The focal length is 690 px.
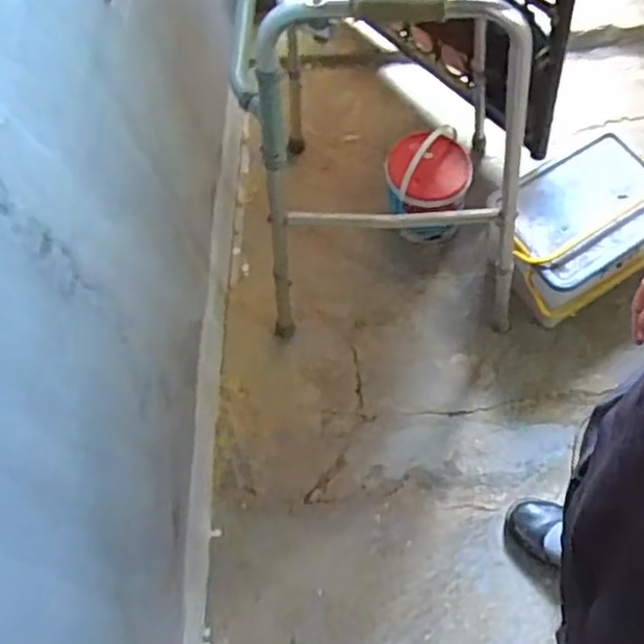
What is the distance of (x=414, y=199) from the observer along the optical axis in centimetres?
146.9

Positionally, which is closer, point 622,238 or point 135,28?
point 135,28

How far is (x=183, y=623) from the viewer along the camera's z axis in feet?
4.268

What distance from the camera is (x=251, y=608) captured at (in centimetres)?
136.5

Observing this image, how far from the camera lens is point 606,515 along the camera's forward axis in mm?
347

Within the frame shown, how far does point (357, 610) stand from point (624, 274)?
83.3 centimetres

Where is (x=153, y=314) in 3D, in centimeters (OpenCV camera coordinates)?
(-27.7, -2.0, 123.2)

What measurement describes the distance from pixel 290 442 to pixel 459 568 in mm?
401

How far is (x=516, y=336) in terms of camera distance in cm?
148.8

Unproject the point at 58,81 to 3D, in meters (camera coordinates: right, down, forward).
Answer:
(-0.338, -0.315, 0.921)

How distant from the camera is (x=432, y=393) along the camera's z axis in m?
1.468

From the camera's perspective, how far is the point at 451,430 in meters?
1.439

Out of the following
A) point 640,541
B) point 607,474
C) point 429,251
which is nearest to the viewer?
point 640,541

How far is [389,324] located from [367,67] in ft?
2.547

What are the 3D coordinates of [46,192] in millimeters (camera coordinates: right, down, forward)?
(-325, -160, 872)

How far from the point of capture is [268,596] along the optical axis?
136.7 centimetres

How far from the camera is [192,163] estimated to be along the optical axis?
1383mm

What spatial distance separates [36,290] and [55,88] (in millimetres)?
272

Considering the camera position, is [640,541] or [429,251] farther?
[429,251]

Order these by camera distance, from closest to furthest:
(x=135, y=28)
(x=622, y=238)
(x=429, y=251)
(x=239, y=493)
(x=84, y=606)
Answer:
(x=84, y=606)
(x=135, y=28)
(x=622, y=238)
(x=239, y=493)
(x=429, y=251)

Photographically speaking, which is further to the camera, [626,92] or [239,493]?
[626,92]

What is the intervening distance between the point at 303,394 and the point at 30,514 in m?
0.725

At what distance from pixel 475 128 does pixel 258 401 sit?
0.825 metres
